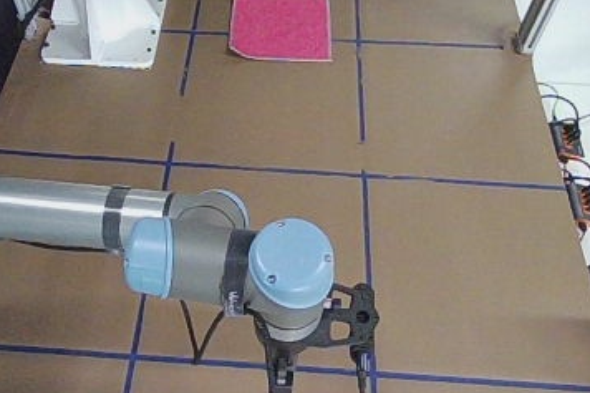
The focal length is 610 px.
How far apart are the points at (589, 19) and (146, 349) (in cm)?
147.0
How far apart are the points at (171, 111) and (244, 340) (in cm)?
54.2
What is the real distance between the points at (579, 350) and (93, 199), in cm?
84.4
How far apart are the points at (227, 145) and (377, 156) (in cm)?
30.9
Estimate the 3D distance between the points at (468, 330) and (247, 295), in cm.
64.0
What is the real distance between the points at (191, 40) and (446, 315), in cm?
84.9
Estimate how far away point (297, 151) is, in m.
1.272
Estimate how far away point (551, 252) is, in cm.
113.6
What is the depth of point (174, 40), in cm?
146.1
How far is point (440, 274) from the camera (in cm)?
111.2
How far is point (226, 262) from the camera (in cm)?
55.5
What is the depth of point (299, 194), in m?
1.208
